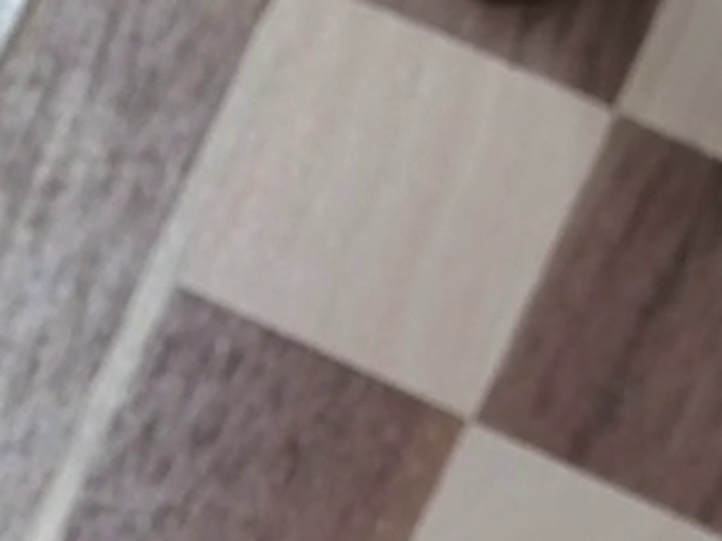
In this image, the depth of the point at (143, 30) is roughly 11.6 cm.
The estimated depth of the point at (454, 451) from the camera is 11.0 cm.
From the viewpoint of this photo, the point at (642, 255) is 11.0 cm away.
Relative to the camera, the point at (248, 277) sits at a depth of 11.3 cm.
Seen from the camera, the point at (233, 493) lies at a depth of 11.1 cm.
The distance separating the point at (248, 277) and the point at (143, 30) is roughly 2.5 cm.
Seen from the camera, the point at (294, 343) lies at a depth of 11.2 cm.
